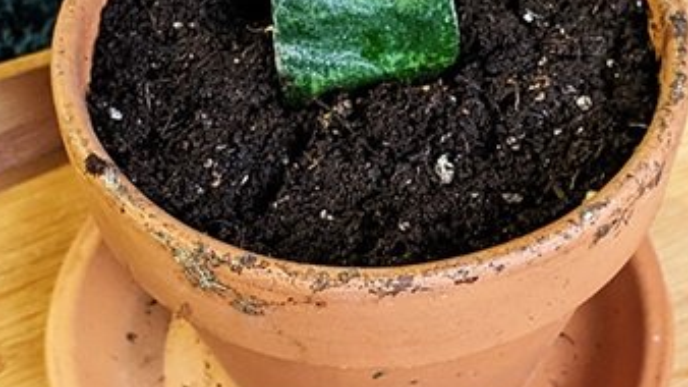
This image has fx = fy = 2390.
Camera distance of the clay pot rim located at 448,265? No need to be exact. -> 419mm
